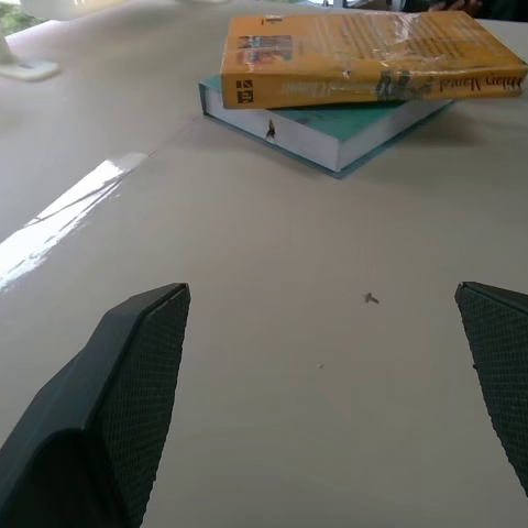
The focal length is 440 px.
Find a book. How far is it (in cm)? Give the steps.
Pixel: (326, 57)
Edge pixels: (223, 63), (507, 49)
Size in the image = √((507 − 223)² + (63 − 49)²) = 284 px
Physical size ≈ 22.9 cm
Depth = focal length × physical size / size in the image = 440 × 22.9 / 284 = 35.5 cm
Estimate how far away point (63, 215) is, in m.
0.281
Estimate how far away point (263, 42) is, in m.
0.364
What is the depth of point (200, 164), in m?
0.321
